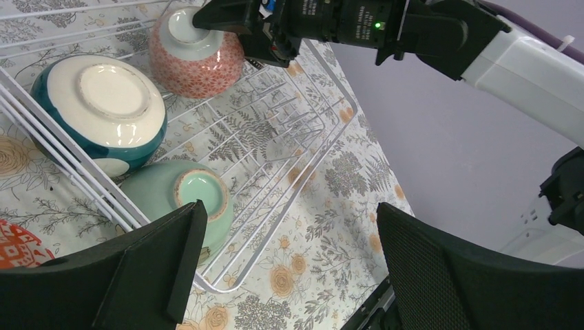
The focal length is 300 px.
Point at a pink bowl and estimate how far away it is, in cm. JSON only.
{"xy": [195, 54], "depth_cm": 32.8}
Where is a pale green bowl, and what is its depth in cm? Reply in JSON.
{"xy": [169, 183], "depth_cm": 26.5}
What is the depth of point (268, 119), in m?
0.520
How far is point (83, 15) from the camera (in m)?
0.361
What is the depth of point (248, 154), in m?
0.454
